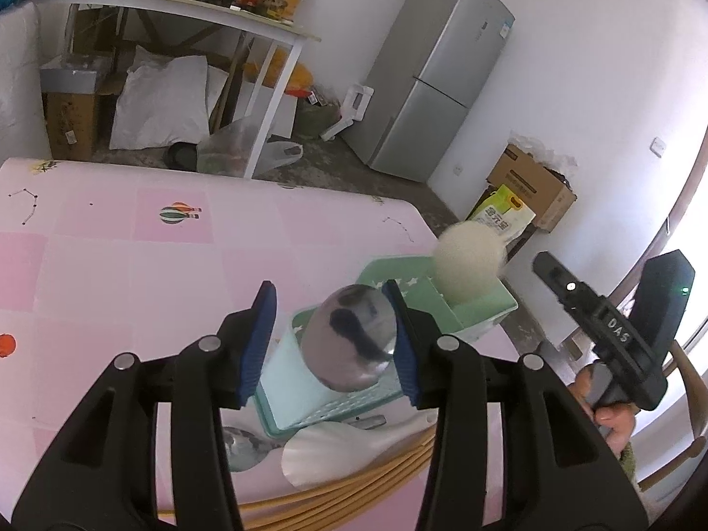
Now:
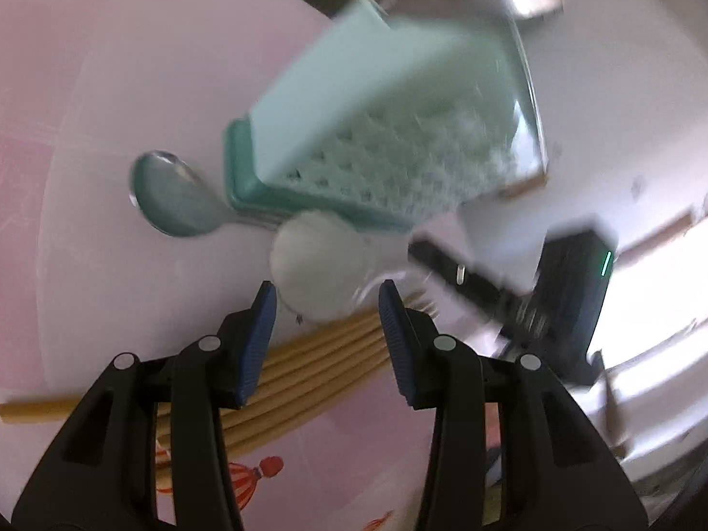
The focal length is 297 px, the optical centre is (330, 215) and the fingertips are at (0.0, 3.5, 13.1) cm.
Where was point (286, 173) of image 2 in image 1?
[298, 421]
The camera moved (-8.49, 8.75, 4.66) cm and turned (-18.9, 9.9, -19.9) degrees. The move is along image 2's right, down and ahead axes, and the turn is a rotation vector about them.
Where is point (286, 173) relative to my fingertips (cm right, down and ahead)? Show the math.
In image 1: (298, 421)
Lens distortion: too large to triangulate
Estimated depth ≈ 15.4 cm
Right of the camera = (x - centre x) · depth / focal length = (286 - 330) · 15.4 / 297 = -2.3 cm
Down from the camera = (y - centre y) · depth / focal length = (173 - 215) · 15.4 / 297 = -2.2 cm
Offset = (right, down, depth) - fingertips = (-2.3, -2.2, 15.4) - (0.0, 3.5, 13.1) = (-2.3, -5.7, 2.3) cm
Between the fingers? no
